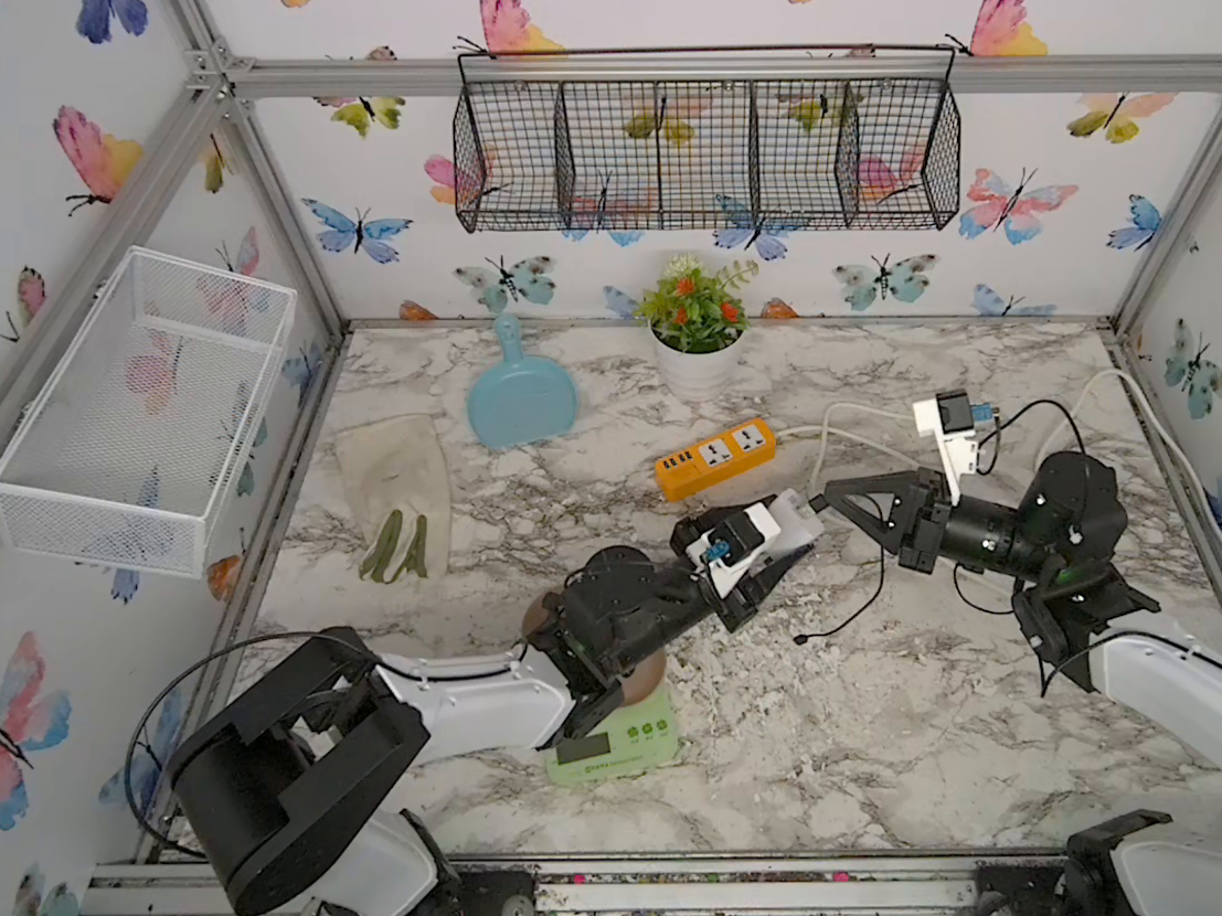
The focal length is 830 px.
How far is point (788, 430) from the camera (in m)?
1.103
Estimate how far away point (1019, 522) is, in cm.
66.3
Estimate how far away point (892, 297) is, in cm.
124.5
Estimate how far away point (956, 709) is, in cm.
87.7
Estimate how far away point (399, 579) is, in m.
0.963
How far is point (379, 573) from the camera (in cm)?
95.3
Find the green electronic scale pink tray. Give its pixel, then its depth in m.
(640, 735), 0.840 m
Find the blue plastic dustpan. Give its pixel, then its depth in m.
(517, 401), 1.131 m
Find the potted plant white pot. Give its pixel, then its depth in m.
(693, 376), 1.103 m
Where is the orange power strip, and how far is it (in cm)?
(751, 444), 105.8 cm
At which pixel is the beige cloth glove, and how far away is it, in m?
(390, 465), 1.064 m
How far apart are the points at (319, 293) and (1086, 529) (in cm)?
103.9
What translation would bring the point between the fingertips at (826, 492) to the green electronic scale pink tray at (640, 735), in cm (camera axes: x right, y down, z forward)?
-17.0, 25.6, 10.4
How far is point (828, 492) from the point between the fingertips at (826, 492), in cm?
0.4
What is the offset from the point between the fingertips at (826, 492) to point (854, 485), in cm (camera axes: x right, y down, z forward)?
2.3, -0.8, -1.4
